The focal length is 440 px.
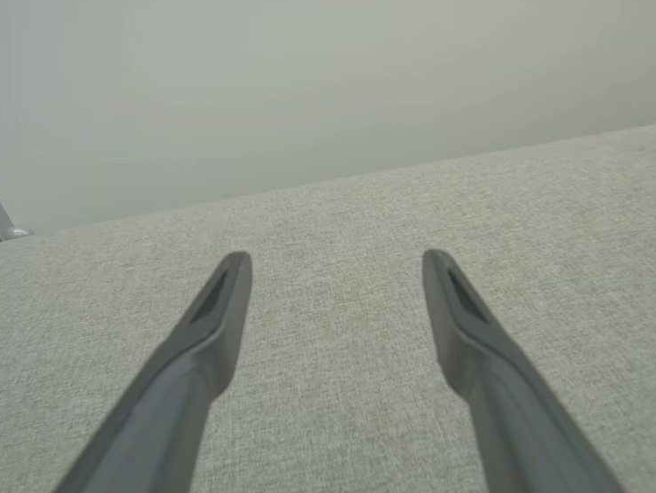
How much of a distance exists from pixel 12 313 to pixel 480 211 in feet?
0.960

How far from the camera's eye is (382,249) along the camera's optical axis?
0.836 ft

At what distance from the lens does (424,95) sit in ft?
1.842

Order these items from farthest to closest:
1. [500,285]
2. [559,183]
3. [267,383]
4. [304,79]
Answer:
[304,79], [559,183], [500,285], [267,383]

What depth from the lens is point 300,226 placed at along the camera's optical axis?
0.290 m

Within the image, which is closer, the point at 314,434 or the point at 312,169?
the point at 314,434

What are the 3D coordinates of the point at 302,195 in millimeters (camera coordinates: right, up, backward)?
(-20, 41, -343)

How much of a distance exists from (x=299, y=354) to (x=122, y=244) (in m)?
0.178

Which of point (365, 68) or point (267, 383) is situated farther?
point (365, 68)

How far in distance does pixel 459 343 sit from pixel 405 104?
0.531 m

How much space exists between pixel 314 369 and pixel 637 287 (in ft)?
0.522

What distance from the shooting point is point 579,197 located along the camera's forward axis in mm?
280

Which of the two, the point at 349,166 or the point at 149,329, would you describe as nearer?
the point at 149,329

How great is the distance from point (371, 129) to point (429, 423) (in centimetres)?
47.3

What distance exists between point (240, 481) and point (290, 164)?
1.578ft

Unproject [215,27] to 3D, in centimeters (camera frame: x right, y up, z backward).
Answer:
(-12.8, 25.0, -47.9)

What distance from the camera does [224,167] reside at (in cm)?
58.2

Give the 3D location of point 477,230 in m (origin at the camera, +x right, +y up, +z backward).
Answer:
(0.090, 0.010, -0.259)

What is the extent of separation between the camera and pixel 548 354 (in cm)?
18.2

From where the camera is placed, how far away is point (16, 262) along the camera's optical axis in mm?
304

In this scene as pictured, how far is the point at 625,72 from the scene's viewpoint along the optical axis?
583 millimetres

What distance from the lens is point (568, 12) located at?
52.5 centimetres

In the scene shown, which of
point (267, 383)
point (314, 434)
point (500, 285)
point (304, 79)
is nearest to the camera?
point (314, 434)
